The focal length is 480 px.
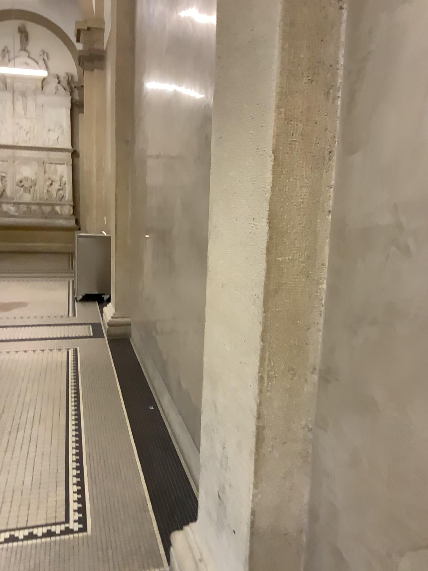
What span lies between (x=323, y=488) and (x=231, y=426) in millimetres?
325

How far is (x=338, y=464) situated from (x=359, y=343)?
32 cm

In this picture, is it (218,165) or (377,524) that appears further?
(218,165)

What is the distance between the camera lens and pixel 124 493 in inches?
98.3

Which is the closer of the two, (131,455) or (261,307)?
(261,307)

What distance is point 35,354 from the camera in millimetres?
4594

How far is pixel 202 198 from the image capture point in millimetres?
2371

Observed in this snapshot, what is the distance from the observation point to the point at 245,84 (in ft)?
4.34

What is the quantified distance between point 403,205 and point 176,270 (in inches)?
83.5

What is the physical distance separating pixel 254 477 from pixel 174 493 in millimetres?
1356

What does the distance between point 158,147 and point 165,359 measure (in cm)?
160

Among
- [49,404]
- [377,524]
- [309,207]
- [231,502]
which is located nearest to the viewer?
[377,524]

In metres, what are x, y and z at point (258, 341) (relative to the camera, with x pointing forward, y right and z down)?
(1.26, 0.12, 0.15)

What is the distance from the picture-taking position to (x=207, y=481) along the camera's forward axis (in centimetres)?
171

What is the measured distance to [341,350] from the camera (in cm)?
119

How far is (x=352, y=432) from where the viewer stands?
1138 mm

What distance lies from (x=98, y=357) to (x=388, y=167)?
4064mm

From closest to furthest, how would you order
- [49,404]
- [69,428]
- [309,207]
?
[309,207]
[69,428]
[49,404]

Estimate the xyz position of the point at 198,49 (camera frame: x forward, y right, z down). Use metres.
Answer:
(2.37, -0.08, -1.17)

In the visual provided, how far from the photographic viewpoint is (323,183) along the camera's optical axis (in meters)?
1.22

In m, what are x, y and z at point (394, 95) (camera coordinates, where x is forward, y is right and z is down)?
(0.98, 0.37, -0.39)

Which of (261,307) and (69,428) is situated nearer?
(261,307)

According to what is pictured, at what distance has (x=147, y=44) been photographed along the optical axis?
4.10 meters
